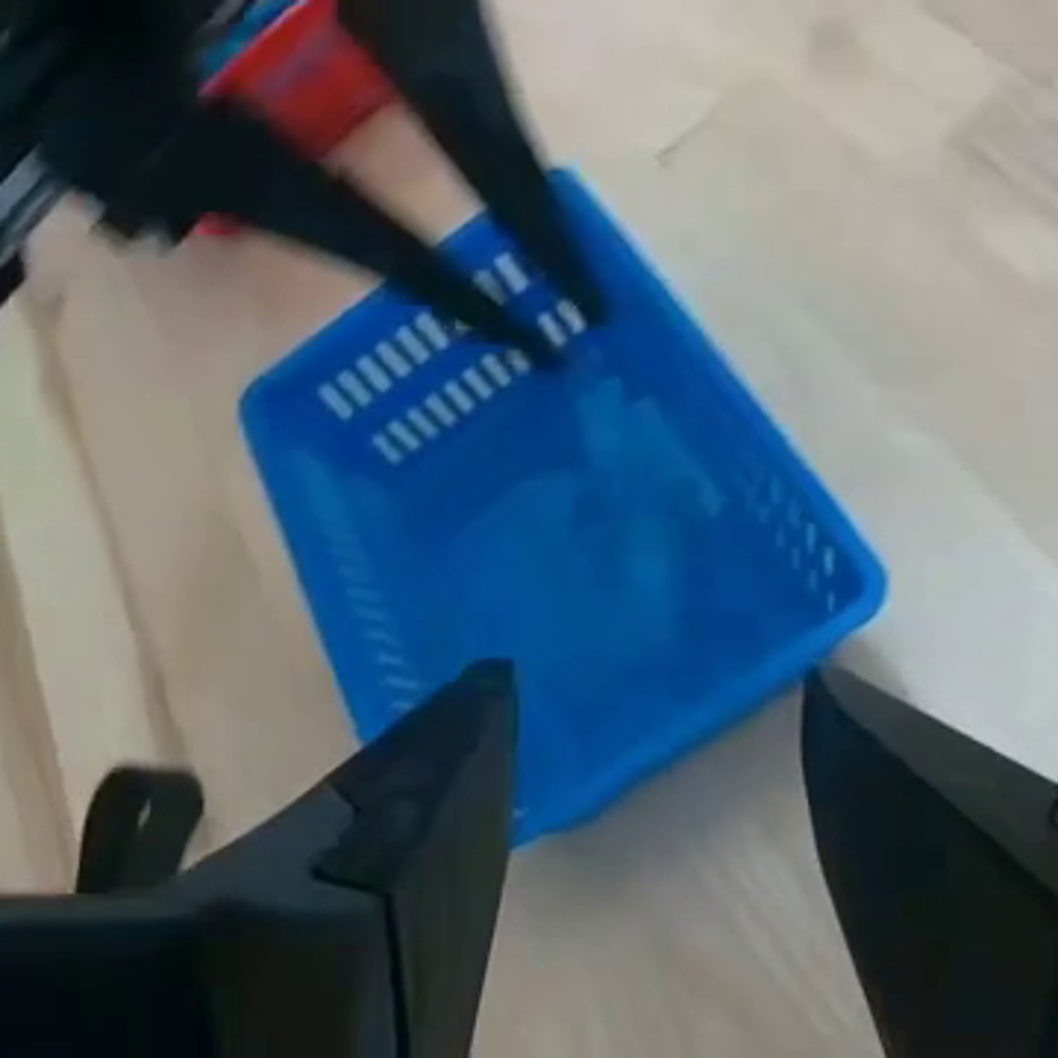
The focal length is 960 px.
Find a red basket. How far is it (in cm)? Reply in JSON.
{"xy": [310, 77], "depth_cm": 35.4}
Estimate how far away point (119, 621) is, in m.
0.334
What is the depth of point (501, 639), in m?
0.271
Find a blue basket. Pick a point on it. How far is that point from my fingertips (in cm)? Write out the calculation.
Where the fingertips would meet: pixel (669, 699), depth ≈ 10.9 cm
Blue basket: pixel (568, 518), depth ≈ 27.8 cm
Ahead = object depth - fingertip depth = 27.8 - 10.9 = 16.9 cm
Right of the fingertips ≈ -1.3 cm
Down from the fingertips ≈ -2.4 cm
Distance = √(ahead² + right² + down²) = √(16.9² + (-1.3)² + (-2.4)²) = 17.1 cm
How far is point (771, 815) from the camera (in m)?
0.229
